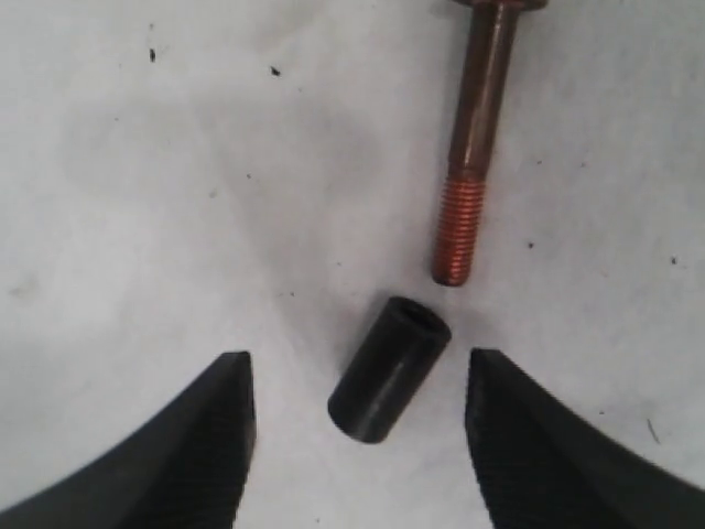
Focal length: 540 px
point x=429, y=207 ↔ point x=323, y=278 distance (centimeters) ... 3.5
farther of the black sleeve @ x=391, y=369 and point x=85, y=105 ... point x=85, y=105
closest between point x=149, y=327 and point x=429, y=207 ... point x=429, y=207
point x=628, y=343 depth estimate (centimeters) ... 13.0
